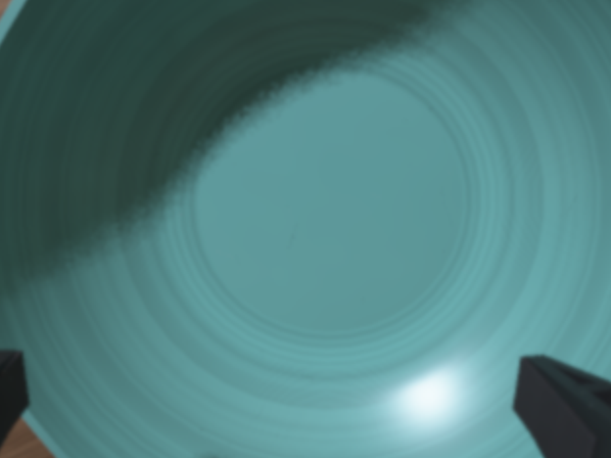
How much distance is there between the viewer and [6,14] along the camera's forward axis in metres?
0.121

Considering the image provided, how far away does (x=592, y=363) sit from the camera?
155 mm

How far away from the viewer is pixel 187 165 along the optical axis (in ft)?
0.573

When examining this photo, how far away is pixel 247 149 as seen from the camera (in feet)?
0.571

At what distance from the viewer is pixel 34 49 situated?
0.132 meters

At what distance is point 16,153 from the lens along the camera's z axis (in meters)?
0.142

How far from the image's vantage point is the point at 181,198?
17.7cm

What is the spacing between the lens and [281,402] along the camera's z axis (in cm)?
18.2
